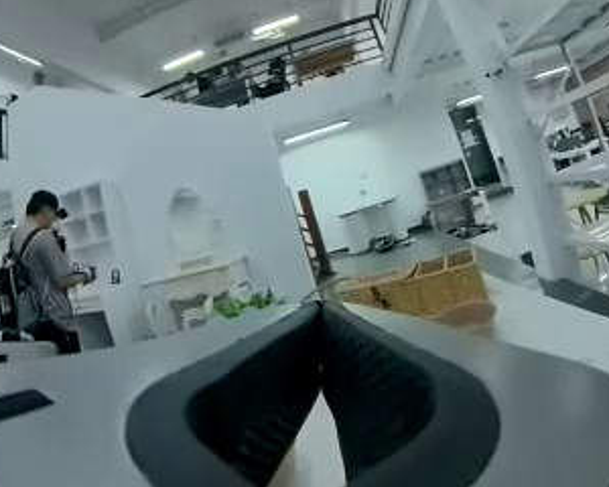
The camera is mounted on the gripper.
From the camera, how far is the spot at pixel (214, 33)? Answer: 644.1 cm
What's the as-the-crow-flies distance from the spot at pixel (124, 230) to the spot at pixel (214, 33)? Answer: 609.9 cm
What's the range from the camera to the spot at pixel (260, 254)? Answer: 308.7 cm
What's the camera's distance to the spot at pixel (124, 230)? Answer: 319.6 cm
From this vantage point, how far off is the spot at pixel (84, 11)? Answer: 439.4 cm
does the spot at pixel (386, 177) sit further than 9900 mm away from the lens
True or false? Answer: false
